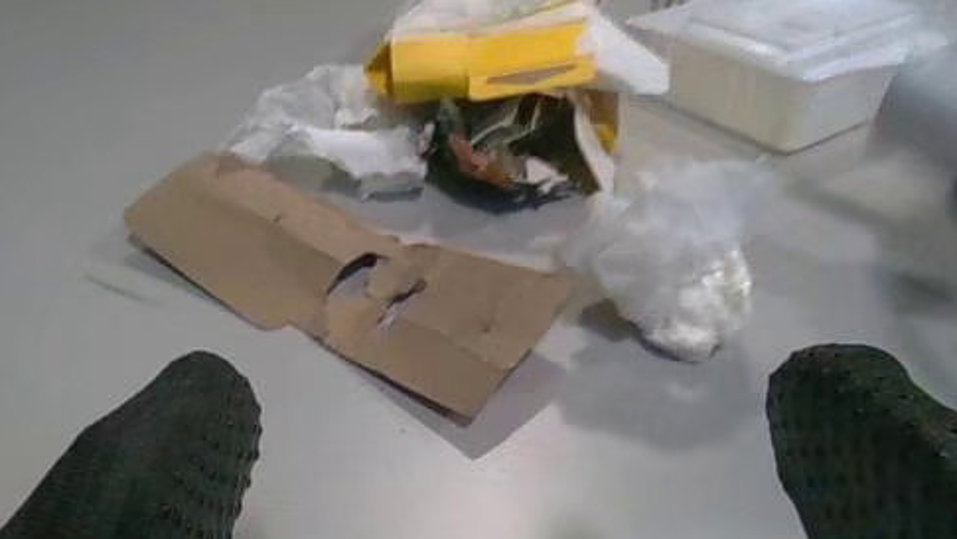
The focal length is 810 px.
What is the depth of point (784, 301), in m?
0.26
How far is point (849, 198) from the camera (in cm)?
30.4
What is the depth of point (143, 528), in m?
0.07
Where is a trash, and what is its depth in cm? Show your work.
Position in the image: (328, 113)
Edges: (258, 100), (421, 149)
Size in the image = sqrt((421 - 258)**2 + (149 - 100)**2) = 170 px
Physical size ~ 6.1 cm
Distance = focal length * physical size / size in the image = 810 * 6.1 / 170 = 29.1 cm
